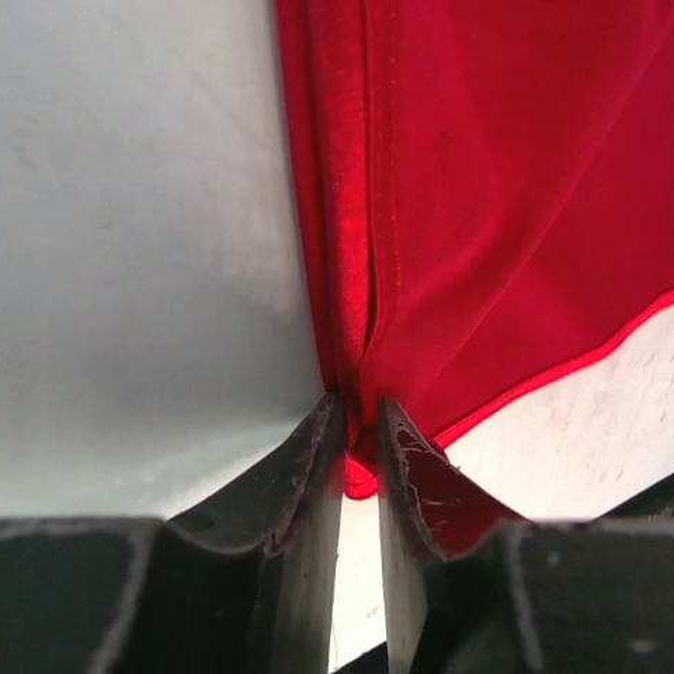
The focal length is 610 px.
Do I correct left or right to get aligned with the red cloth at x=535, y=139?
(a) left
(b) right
(b)
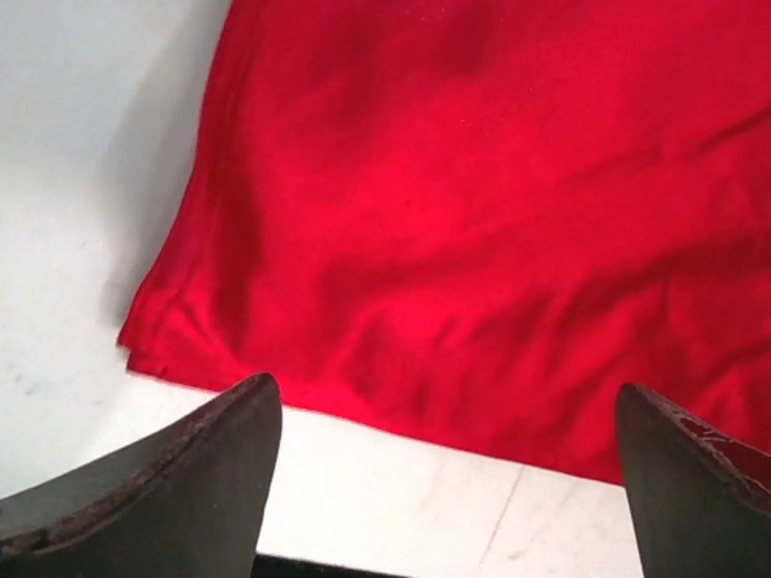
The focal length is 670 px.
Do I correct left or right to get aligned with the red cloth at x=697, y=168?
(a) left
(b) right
(b)
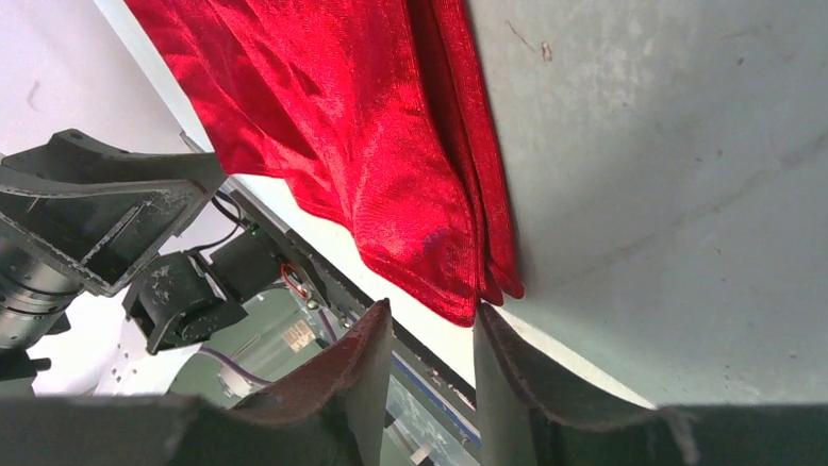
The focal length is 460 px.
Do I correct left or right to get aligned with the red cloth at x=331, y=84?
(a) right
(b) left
(b)
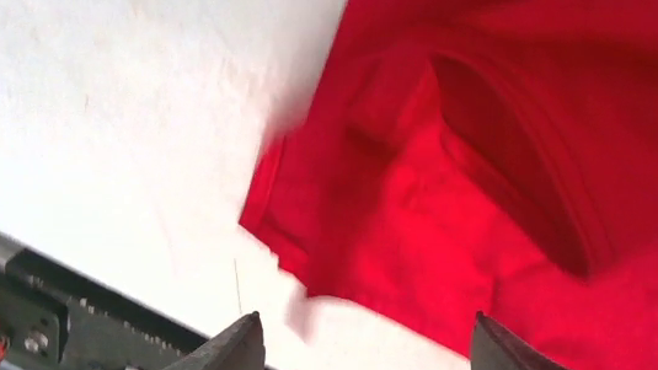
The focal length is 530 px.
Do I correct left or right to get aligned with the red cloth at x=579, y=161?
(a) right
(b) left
(a)
